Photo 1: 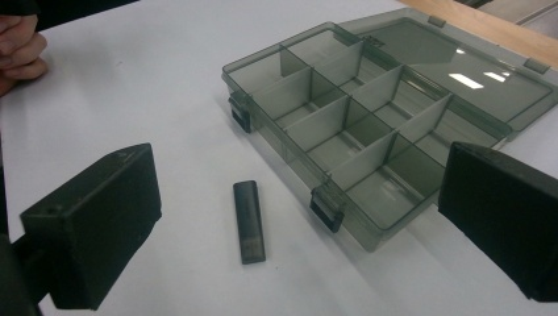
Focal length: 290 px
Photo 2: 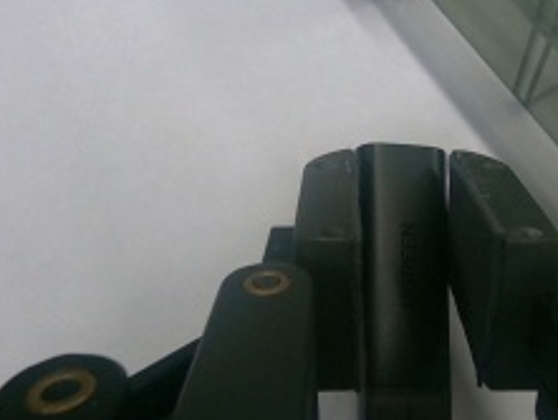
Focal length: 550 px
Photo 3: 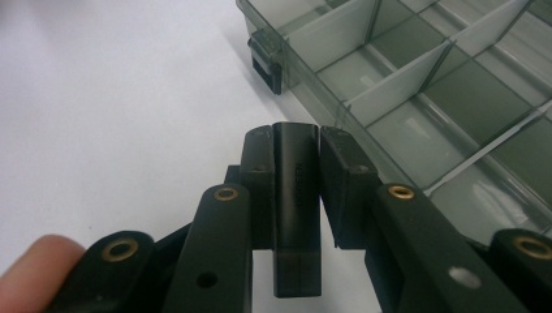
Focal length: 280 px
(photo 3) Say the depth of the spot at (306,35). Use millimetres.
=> 148
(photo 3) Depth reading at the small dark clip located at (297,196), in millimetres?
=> 97
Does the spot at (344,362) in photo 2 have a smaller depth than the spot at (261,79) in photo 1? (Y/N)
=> Y
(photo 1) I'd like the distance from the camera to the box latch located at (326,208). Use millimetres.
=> 186
